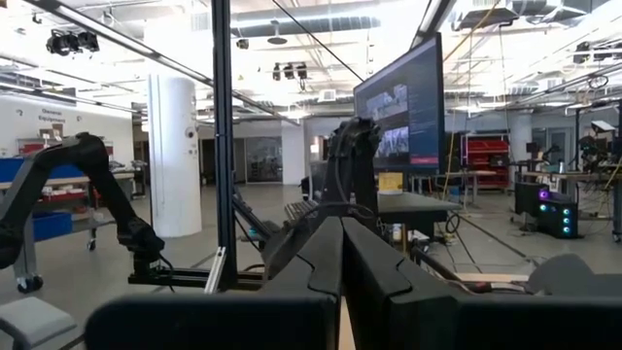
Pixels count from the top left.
Q: Where along the depth axis is the point at column 531, row 52, counting from the camera?
A) 224cm
B) 638cm
C) 450cm
D) 317cm
A: C
Q: Which is nearest the camera out of the point at column 265, row 139 and the point at column 155, row 23?
A) the point at column 265, row 139
B) the point at column 155, row 23
A: B
Q: The point at column 245, row 123 and the point at column 265, row 139: distance?
A) 43cm
B) 67cm
A: A
Q: How far is it from the point at column 155, row 23 over to the point at column 67, row 278?
A) 1279cm
B) 287cm
C) 606cm
A: B
Q: How long would a straight line from the point at column 28, row 57 to the point at column 531, row 52 be?
A) 341cm
B) 690cm
C) 83cm
D) 168cm
A: B
Q: What's the range from the camera to the point at column 67, row 278?
A) 307cm
B) 496cm
C) 802cm
A: A
